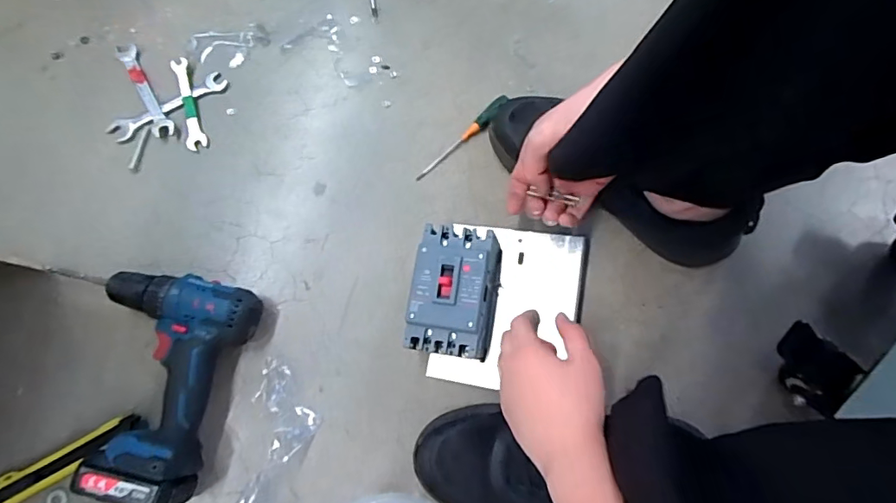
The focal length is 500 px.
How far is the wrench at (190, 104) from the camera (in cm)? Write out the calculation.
Opposite edges: (174, 60), (198, 150)
Actual span parallel to the image plane ≈ 11.2 cm
Span in the image = sqrt((198 - 174)^2 + (150 - 60)^2) = 93 px
Distance = focal length * actual span / span in the image = 500 * 11.2 / 93 = 60.2 cm
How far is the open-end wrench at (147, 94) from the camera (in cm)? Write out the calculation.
Opposite edges: (123, 45), (125, 141)
Actual span parallel to the image plane ≈ 11.5 cm
Span in the image = sqrt((125 - 123)^2 + (141 - 45)^2) = 96 px
Distance = focal length * actual span / span in the image = 500 * 11.5 / 96 = 59.9 cm
